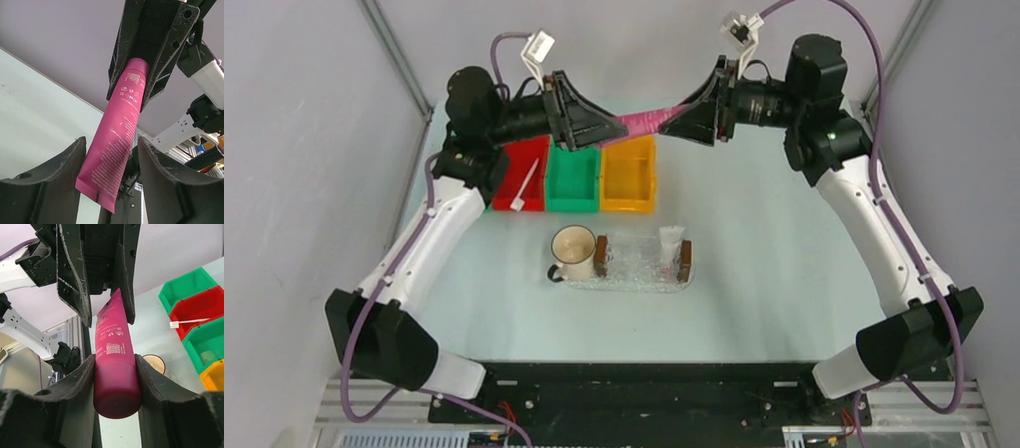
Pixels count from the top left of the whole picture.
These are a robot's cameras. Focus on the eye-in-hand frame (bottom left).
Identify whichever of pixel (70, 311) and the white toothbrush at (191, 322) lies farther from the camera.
Pixel (70, 311), it's more distant.
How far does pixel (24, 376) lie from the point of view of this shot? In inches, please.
Somewhere near 33 inches.
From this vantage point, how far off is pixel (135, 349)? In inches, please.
26 inches or so.
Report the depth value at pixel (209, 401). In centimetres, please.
Roughly 4 centimetres from the viewpoint.
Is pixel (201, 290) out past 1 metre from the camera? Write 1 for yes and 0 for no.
0
